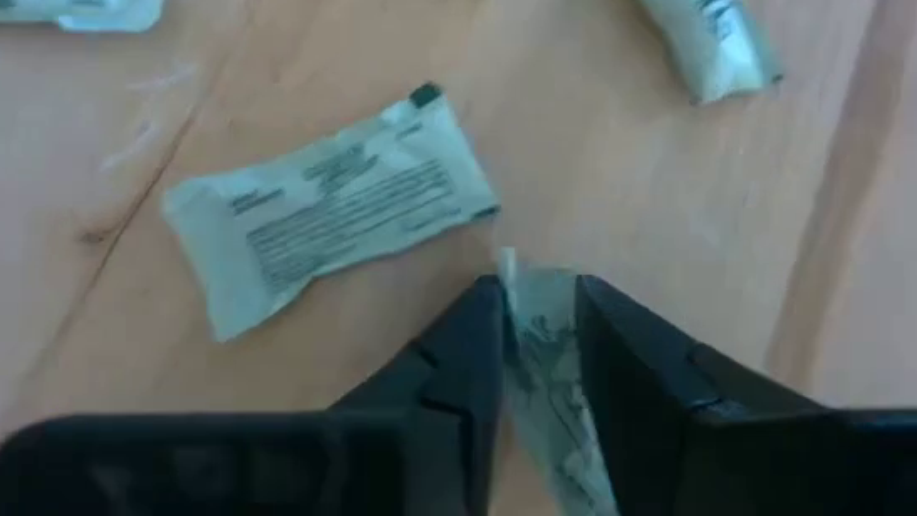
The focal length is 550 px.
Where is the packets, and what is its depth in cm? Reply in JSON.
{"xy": [327, 213], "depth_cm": 10.7}
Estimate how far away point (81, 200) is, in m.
0.11
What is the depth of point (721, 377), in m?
0.06
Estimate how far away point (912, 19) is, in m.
0.13
